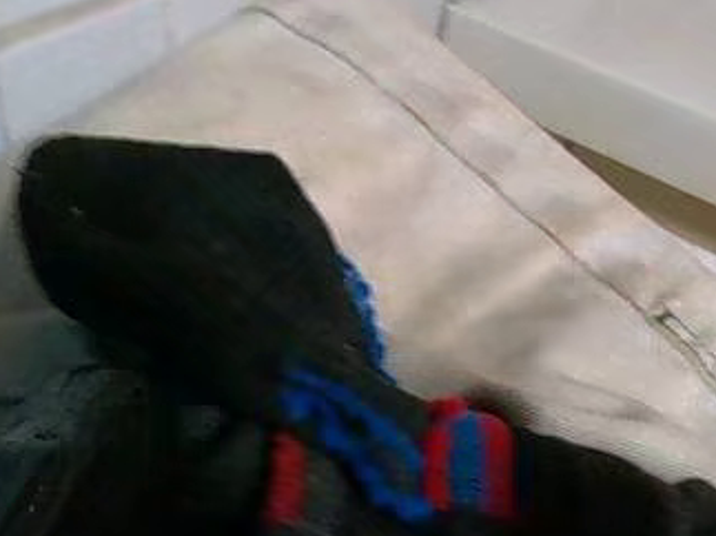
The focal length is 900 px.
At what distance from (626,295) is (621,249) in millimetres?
14

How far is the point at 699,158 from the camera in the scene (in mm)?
371

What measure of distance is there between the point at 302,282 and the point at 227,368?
0.023 meters

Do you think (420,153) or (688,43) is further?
(688,43)

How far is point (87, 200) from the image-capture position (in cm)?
12.5

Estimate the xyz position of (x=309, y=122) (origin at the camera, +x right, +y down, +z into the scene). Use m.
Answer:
(-0.010, -0.032, 0.202)

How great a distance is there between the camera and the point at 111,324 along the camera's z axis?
0.378 feet

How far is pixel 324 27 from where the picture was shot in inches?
8.81

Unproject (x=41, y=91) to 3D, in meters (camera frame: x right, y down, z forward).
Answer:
(-0.079, -0.044, 0.232)

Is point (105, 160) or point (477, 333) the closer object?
point (105, 160)

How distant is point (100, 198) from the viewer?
0.125 metres

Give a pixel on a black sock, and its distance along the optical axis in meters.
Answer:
[284, 448], 0.105 meters

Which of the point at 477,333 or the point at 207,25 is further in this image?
the point at 207,25

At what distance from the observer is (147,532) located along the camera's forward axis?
0.091 metres

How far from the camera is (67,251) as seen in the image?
0.382 feet

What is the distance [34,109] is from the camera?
230 millimetres

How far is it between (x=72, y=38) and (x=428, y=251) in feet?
0.387

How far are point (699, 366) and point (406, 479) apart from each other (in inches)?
3.91
